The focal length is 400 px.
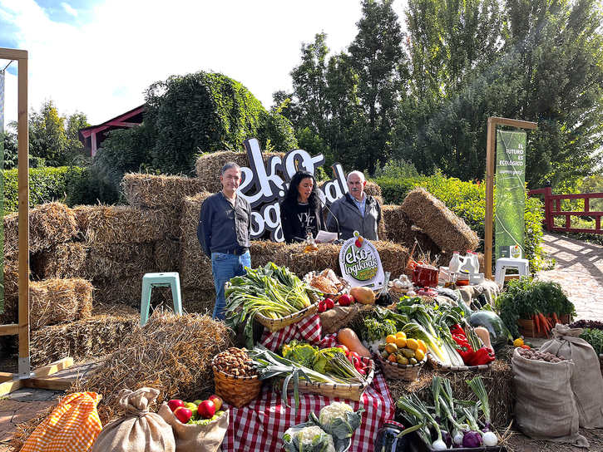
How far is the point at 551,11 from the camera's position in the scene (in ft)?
60.9

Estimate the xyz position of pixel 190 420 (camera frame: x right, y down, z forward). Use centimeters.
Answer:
(-63, 111, 229)

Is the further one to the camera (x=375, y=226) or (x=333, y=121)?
(x=333, y=121)

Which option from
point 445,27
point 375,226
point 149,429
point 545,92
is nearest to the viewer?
point 149,429

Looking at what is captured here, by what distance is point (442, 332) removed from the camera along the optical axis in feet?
11.9

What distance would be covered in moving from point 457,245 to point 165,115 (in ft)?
28.1

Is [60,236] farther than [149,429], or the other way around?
[60,236]

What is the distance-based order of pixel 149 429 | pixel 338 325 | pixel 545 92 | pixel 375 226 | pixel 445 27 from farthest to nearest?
pixel 445 27
pixel 545 92
pixel 375 226
pixel 338 325
pixel 149 429

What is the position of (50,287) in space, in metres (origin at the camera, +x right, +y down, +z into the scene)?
(-3.26, 0.79, 5.24)

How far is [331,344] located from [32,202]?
13662 mm

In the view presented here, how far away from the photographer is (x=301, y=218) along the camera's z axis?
18.2 feet

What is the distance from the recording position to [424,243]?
30.0ft

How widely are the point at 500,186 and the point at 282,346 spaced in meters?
5.50

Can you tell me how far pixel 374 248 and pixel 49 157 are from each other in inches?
1191

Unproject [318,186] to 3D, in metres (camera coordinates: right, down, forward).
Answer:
(0.36, -0.81, 8.26)

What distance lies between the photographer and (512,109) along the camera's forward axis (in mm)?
17447

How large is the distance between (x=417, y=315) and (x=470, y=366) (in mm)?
584

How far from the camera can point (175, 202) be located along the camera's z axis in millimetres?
7201

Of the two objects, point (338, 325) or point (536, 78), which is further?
point (536, 78)

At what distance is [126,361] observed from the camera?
8.67 feet

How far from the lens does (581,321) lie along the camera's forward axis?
4.41 metres

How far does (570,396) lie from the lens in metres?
3.30

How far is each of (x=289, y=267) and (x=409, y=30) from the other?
2285 centimetres
